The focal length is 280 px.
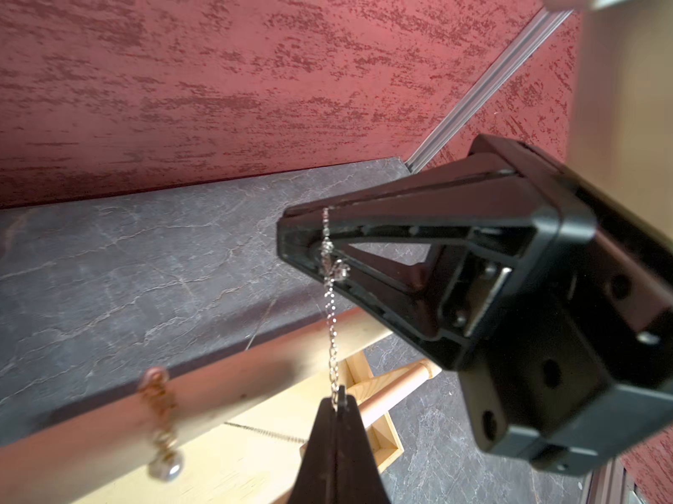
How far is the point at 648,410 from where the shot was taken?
0.197ft

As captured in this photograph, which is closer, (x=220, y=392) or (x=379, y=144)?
(x=220, y=392)

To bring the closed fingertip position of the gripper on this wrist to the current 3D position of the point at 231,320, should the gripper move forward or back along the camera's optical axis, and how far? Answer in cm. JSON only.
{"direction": "forward", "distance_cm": 24.7}

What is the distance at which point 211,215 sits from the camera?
1.282 ft

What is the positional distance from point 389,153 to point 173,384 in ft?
2.18

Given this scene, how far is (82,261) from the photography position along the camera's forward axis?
29.6 centimetres

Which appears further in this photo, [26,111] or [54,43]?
[26,111]

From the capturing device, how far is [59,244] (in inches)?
11.51

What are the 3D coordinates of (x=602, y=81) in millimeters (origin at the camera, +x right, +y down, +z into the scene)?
(73, -44, 77)

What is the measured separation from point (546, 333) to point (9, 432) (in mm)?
363

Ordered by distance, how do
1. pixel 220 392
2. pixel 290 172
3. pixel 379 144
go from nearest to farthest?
1. pixel 220 392
2. pixel 290 172
3. pixel 379 144

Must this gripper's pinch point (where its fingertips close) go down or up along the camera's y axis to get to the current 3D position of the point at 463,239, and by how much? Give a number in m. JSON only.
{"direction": "up", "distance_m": 0.053}

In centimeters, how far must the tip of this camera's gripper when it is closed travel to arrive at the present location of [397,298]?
4.2

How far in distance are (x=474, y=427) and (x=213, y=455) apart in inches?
10.96

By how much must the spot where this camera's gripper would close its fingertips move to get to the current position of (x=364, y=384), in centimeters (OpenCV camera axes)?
(3.4, 10.7, 26.3)

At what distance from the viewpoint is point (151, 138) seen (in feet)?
1.05

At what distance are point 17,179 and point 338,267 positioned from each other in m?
0.37

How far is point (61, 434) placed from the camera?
0.230 ft

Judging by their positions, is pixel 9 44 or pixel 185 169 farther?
pixel 185 169

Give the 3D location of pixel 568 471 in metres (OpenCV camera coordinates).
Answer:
(0.065, 0.058, 0.079)

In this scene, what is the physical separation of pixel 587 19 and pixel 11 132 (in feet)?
1.28

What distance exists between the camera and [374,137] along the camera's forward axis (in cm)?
57.5

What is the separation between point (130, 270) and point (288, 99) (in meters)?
0.27

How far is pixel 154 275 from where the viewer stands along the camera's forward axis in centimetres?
32.3

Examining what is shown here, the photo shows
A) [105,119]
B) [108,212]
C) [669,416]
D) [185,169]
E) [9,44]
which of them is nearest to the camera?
[669,416]

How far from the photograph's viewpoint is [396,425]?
15.23 inches

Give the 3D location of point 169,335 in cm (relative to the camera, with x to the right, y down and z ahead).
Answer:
(-17.8, 8.4, 30.4)
